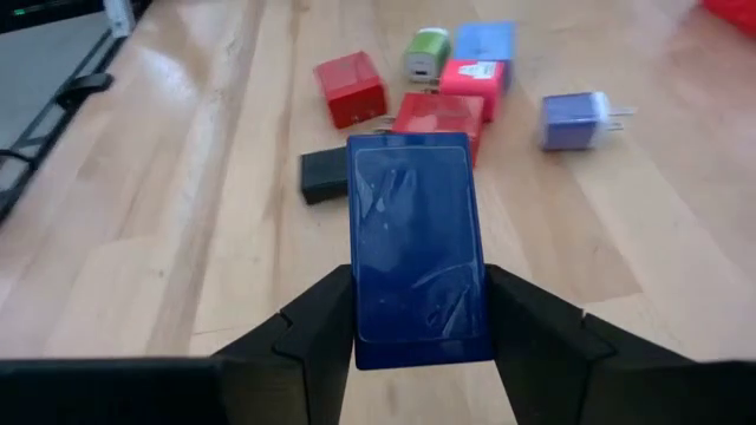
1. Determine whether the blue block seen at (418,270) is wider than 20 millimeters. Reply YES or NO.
YES.
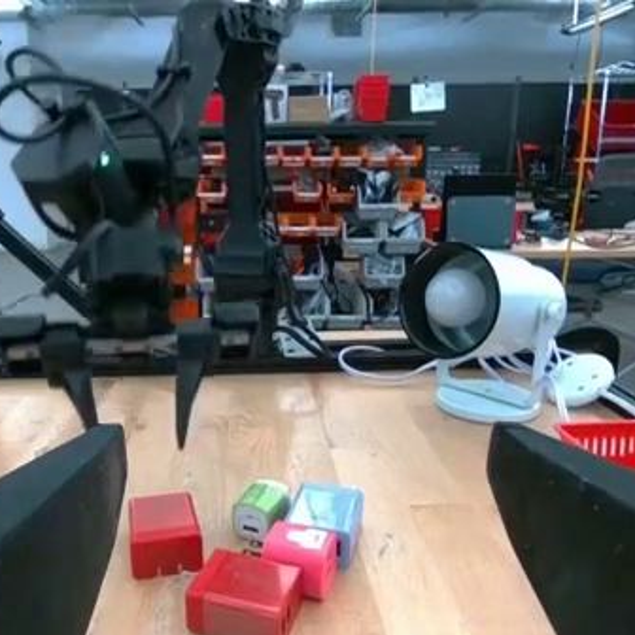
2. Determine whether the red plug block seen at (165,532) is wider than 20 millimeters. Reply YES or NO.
YES.
